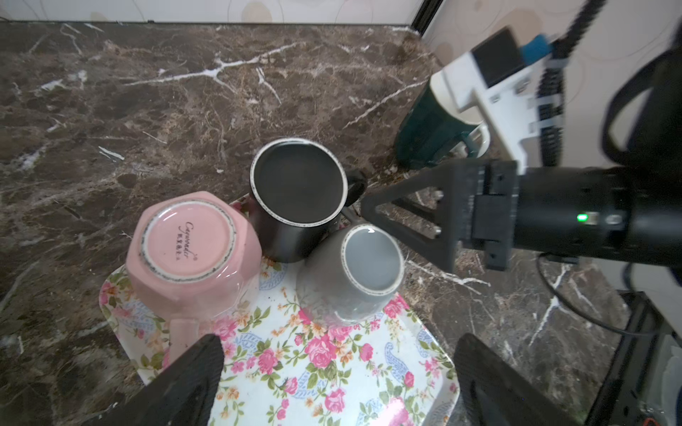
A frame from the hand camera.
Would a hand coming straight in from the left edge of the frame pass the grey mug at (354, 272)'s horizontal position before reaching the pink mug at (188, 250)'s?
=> No
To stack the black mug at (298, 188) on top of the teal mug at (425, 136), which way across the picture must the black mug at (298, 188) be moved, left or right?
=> Right
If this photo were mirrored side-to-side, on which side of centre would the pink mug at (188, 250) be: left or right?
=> Right
